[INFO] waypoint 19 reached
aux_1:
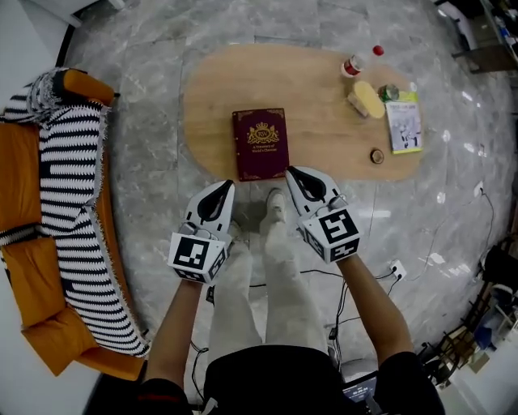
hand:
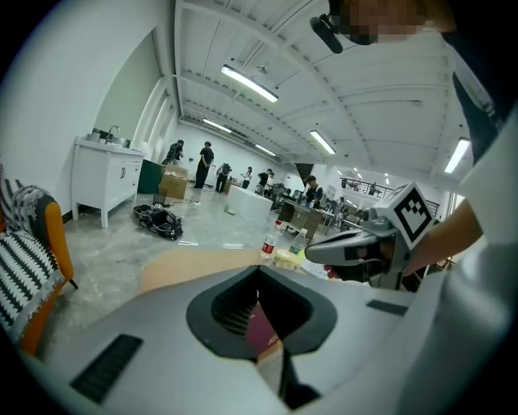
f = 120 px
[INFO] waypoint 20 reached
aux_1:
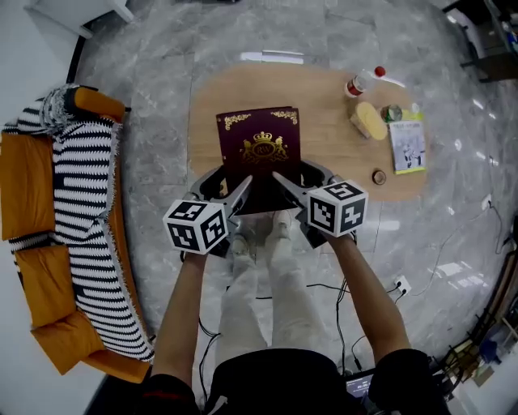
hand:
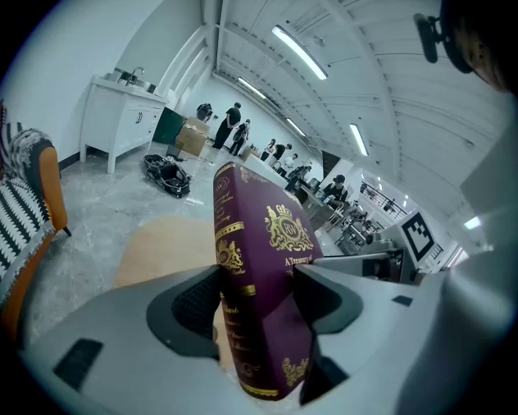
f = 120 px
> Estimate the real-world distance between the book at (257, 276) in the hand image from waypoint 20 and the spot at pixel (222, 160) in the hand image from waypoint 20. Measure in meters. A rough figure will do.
3.6 m
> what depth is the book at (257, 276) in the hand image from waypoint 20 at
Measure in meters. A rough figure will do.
0.1 m
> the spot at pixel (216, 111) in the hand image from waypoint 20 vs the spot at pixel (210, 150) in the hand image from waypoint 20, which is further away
the spot at pixel (216, 111) in the hand image from waypoint 20
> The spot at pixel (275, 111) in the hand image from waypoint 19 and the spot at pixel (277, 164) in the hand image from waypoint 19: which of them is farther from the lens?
the spot at pixel (277, 164) in the hand image from waypoint 19
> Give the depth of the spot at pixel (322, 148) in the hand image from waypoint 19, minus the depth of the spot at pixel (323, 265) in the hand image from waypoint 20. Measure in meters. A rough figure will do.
3.8 m
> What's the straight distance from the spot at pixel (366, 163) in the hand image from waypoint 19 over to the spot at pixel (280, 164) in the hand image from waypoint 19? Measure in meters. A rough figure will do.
3.8 m
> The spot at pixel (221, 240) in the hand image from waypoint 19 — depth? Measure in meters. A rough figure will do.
1.6 m
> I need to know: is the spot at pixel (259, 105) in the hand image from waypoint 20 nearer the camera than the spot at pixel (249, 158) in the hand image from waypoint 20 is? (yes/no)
no
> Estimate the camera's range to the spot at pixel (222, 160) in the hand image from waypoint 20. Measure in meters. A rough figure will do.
3.3 m
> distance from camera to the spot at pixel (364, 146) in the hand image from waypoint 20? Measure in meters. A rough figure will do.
2.4 m
